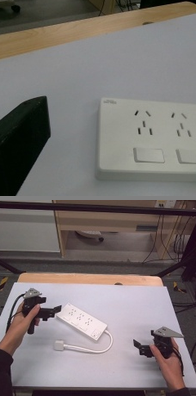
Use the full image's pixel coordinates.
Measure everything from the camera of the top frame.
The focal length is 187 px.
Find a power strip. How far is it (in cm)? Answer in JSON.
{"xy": [168, 140], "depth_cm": 19.5}
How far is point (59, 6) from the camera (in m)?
1.683
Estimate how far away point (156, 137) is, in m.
0.195
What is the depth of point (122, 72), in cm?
29.3
